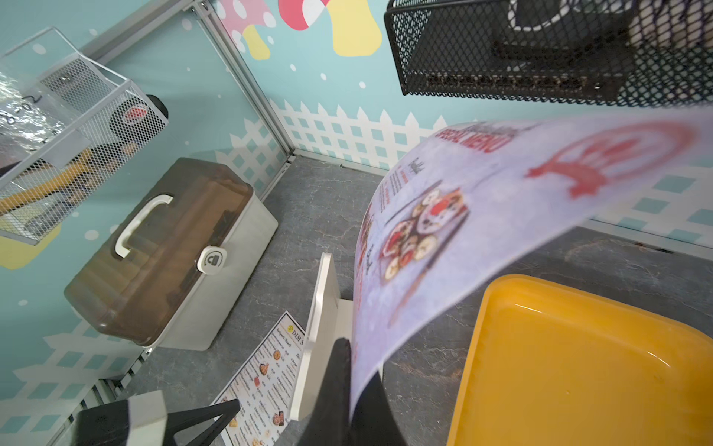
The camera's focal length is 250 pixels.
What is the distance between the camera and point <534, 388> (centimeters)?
35.3 centimeters
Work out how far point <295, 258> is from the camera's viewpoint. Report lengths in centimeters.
59.1 centimeters
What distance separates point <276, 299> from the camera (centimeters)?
55.0 centimeters
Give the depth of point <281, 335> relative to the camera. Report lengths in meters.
0.504 meters
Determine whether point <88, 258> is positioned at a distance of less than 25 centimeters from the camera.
nope
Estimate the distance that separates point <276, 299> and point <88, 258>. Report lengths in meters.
0.379 meters
